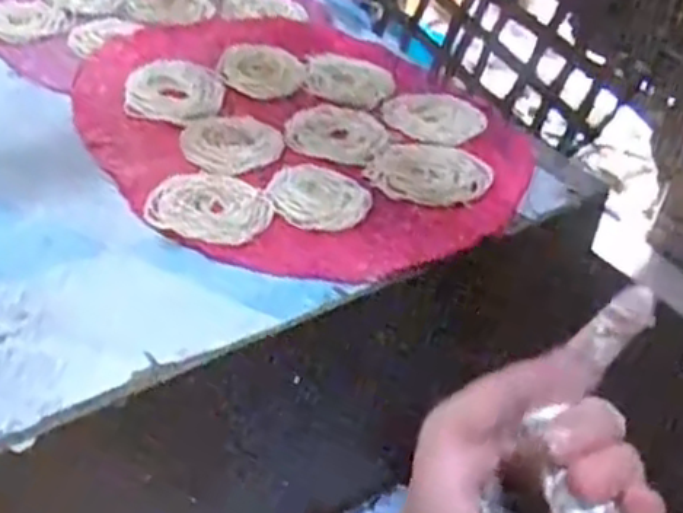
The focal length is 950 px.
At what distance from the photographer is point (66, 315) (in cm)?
54.7

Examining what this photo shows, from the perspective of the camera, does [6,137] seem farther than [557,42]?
No

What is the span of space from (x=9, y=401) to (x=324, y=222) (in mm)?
239

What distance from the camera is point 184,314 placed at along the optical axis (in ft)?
1.839

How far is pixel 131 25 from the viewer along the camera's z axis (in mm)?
820

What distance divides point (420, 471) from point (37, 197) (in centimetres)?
38.0

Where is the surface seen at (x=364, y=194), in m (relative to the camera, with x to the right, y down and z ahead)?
(0.017, -0.044, 0.671)

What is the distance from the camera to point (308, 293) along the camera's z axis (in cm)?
59.1

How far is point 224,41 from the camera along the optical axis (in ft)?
2.698

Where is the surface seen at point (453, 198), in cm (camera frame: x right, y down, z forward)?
(8.1, -4.2, 68.5)

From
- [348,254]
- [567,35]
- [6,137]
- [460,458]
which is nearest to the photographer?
[460,458]

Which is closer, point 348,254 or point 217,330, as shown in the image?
point 217,330

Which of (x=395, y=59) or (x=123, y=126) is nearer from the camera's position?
(x=123, y=126)

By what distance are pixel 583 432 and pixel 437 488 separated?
0.196 ft

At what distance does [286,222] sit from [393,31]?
0.498 meters

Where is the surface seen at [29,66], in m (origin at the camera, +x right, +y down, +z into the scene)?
(-0.253, -0.155, 0.771)

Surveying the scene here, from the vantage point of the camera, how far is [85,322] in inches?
21.40

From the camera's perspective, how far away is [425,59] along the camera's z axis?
1.037 m

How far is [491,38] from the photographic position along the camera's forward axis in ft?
3.097

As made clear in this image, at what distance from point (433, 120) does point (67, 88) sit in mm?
291

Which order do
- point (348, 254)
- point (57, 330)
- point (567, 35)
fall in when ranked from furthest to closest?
point (567, 35), point (348, 254), point (57, 330)

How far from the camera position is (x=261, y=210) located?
0.646 m

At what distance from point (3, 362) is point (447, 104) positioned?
42.3 cm
